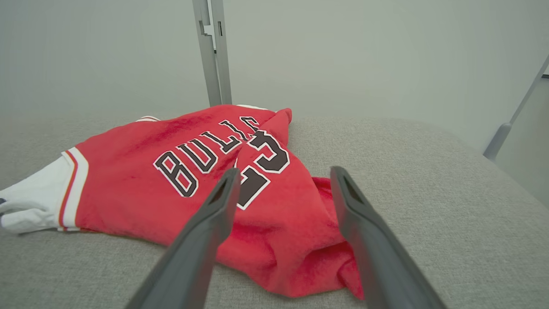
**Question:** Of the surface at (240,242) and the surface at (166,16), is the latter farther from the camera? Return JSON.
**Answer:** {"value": true}

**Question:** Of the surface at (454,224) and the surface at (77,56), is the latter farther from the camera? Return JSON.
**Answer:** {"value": true}

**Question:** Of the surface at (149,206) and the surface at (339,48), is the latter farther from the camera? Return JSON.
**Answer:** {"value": true}

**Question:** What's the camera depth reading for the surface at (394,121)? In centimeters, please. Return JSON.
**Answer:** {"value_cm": 45.4}

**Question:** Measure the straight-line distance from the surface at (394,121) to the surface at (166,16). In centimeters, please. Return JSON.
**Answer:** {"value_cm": 64.4}

